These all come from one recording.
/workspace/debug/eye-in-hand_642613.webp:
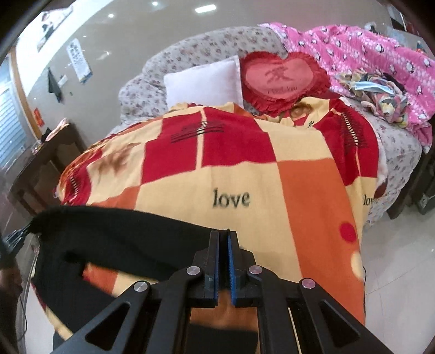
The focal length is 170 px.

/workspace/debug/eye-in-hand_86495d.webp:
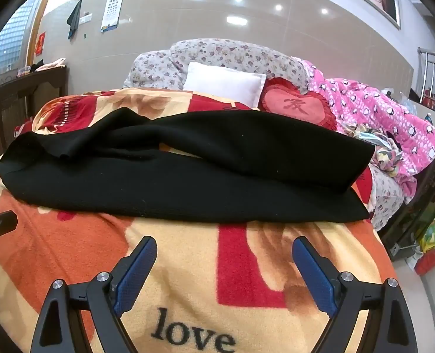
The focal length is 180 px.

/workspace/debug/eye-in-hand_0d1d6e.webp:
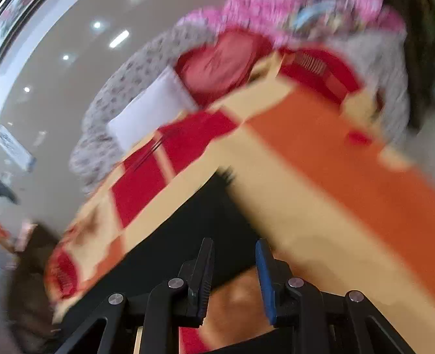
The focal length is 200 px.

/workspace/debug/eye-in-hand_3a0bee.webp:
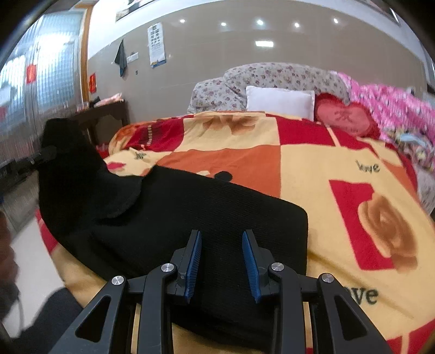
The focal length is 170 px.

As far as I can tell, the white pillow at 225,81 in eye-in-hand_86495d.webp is 80.5 cm from the camera.
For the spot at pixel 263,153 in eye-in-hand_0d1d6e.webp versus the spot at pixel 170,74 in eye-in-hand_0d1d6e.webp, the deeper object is the spot at pixel 170,74 in eye-in-hand_0d1d6e.webp.
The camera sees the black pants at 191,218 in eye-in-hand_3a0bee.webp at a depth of 13.4 cm.
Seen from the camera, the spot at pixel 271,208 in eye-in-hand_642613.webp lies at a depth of 19.8 cm.
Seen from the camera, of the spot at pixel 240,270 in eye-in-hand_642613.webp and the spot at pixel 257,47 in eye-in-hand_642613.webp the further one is the spot at pixel 257,47 in eye-in-hand_642613.webp.
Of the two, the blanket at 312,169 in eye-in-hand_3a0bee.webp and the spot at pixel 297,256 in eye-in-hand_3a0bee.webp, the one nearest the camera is the spot at pixel 297,256 in eye-in-hand_3a0bee.webp.
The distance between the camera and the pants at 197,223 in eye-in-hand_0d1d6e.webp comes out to 19.7 cm.
